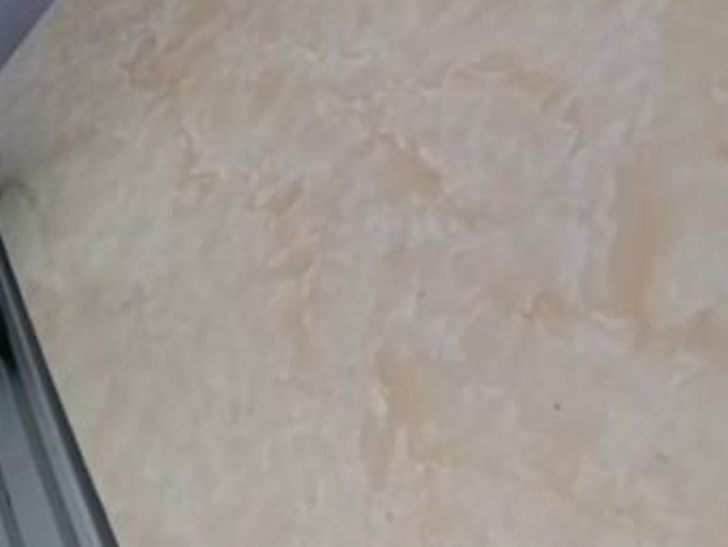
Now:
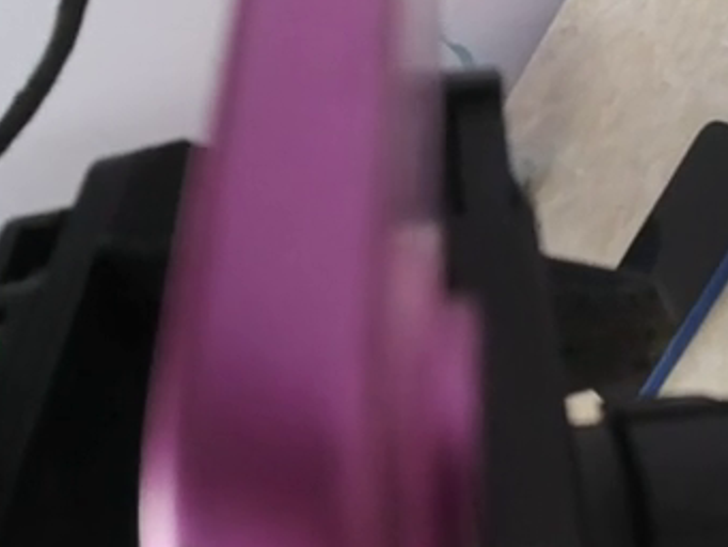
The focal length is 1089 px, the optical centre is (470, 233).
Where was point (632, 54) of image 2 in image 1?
out of view
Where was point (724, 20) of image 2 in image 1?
out of view
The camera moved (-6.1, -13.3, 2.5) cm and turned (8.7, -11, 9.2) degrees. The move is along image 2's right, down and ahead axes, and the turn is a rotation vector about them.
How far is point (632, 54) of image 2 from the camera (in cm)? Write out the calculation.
In image 1: out of view, so can't triangulate
Depth by eye ~ 65.1 cm
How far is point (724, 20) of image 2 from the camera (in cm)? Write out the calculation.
In image 1: out of view, so can't triangulate
Depth by eye ~ 59.2 cm
